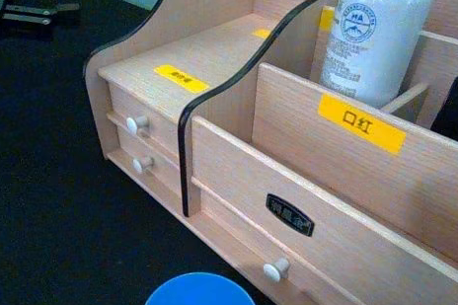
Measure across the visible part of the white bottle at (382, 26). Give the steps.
True size ≈ 4.4 cm
Edge pixels: (336, 10), (418, 39)
Size in the image = √((418 - 336)² + (39 - 10)²) = 87 px
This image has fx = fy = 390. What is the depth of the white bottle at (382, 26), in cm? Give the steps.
Distance = focal length × true size / size in the image = 390 × 4.4 / 87 = 19.7 cm
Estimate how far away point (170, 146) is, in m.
0.271
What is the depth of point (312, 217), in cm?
18.7
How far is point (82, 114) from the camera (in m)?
0.410
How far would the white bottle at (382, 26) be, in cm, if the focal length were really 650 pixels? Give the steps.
Distance = focal length × true size / size in the image = 650 × 4.4 / 87 = 32.9 cm
